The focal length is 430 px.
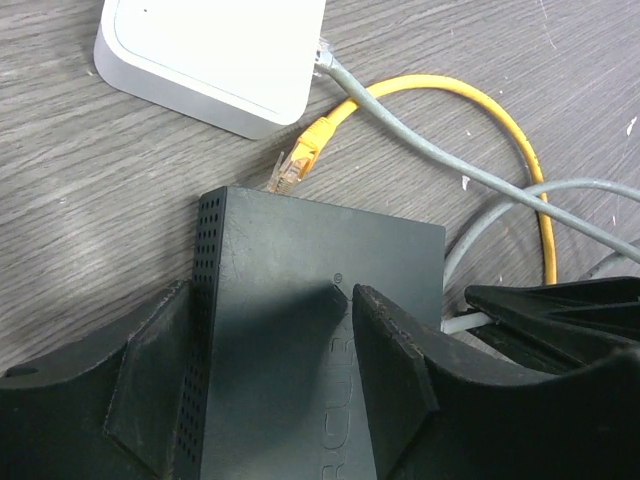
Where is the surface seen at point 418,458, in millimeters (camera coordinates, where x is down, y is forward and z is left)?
(41, 82, -18)

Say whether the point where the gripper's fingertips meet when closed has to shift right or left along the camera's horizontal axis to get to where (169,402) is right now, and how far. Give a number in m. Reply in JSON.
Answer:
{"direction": "left", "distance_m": 0.024}

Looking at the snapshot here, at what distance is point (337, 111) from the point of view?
0.606 feet

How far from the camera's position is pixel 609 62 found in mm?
368

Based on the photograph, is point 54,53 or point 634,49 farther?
point 634,49

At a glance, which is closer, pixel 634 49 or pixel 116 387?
pixel 116 387

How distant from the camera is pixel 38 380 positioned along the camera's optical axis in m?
0.06

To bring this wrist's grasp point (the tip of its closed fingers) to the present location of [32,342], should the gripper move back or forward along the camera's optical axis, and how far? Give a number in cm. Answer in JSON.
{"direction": "back", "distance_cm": 2.9}

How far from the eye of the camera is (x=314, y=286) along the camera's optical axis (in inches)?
5.80

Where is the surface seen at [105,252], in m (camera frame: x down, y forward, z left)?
(0.004, 0.133, 0.069)

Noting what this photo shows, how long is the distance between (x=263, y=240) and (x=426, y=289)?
0.237 ft

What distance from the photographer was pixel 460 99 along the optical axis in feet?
0.81

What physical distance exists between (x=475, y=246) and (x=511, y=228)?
0.126 feet

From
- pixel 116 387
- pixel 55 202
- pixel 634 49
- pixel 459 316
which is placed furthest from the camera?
pixel 634 49

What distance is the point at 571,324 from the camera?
0.653 feet

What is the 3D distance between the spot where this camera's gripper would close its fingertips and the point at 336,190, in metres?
0.06

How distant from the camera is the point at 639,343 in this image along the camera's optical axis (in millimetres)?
181

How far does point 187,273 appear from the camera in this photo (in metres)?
0.15

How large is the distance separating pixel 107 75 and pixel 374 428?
0.430 feet

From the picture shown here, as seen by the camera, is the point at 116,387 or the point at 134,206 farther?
the point at 134,206

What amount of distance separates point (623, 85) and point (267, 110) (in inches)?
14.62

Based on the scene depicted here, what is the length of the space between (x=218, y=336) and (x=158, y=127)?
0.07m

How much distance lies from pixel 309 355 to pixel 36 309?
0.09 metres

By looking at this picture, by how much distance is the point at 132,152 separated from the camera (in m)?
0.14

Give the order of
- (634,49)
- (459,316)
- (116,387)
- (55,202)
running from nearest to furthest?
(116,387) → (55,202) → (459,316) → (634,49)

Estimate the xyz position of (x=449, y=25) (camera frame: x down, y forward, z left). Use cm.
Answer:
(-11.8, 24.3, -7.0)

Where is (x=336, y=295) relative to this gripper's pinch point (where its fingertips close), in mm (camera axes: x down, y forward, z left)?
(1, 3, -22)
